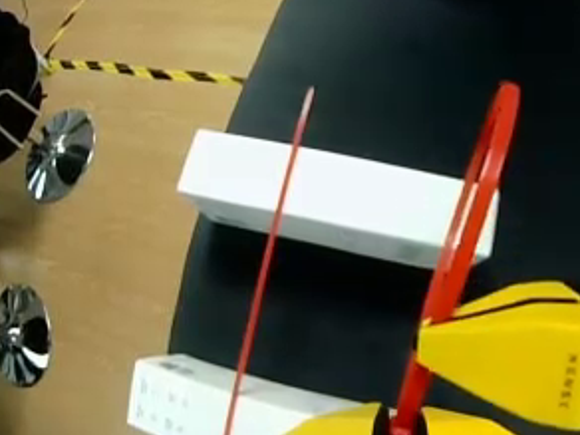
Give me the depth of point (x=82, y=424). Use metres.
Estimated at 1.22 metres.
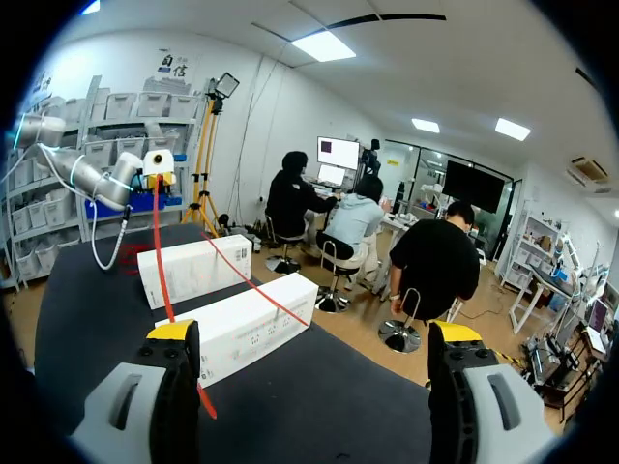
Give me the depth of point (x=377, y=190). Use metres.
Estimated at 1.50 metres.
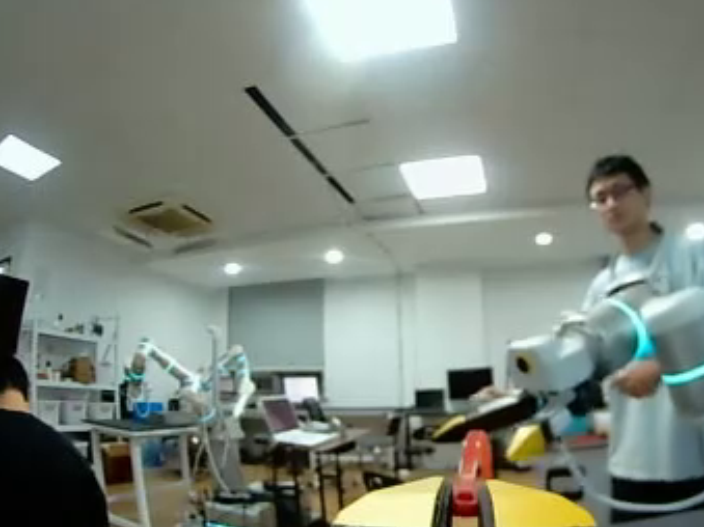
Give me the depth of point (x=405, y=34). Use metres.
Estimated at 1.78 metres.
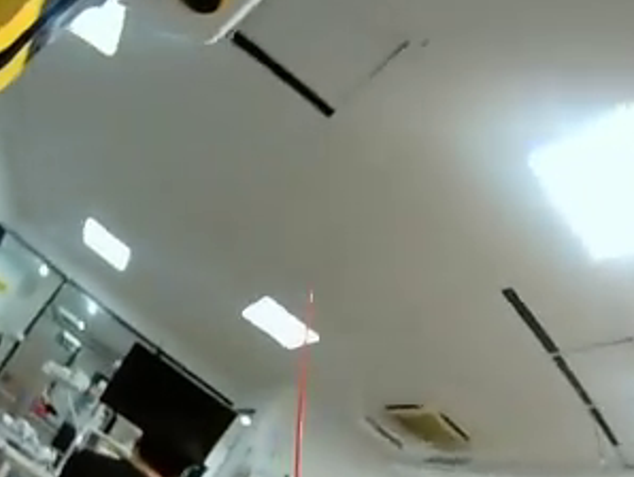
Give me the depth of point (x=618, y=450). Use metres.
Estimated at 2.57 metres.
